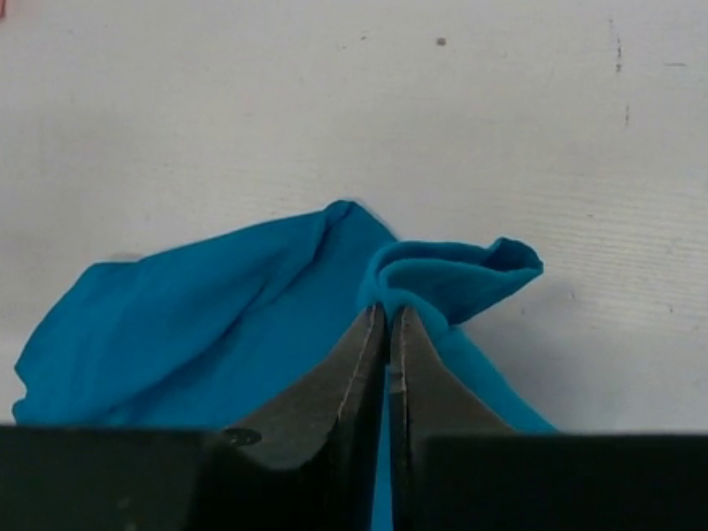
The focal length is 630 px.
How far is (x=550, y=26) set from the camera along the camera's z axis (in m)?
0.373

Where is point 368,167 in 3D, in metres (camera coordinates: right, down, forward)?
(0.010, -0.065, 0.418)

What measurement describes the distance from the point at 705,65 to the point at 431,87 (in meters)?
0.163

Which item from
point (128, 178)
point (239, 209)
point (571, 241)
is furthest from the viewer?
point (128, 178)

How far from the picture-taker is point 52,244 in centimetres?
53.0

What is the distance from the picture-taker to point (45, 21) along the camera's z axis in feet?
1.815

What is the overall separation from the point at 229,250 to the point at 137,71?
177mm

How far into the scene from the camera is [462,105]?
39.4 cm

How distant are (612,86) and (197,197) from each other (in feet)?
0.968

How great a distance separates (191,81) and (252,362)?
21.6 centimetres

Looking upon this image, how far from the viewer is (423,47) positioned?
408 mm

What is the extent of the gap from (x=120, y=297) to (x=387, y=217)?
20.2 centimetres

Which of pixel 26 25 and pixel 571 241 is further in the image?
pixel 26 25

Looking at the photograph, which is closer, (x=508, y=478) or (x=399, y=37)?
(x=508, y=478)

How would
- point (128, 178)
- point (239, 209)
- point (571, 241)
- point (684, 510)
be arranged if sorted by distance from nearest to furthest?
point (684, 510) → point (571, 241) → point (239, 209) → point (128, 178)

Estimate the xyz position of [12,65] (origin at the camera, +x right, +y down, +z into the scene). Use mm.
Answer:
(-292, -172, 566)

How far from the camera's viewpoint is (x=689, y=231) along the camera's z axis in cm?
33.3

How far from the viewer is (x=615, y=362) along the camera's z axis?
0.344 metres

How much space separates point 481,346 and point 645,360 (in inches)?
3.70

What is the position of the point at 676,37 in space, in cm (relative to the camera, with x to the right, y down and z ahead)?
(18.5, -13.1, 34.2)

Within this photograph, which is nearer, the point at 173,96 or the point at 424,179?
the point at 424,179

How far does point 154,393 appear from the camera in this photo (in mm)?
463

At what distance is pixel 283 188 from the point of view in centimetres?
44.4
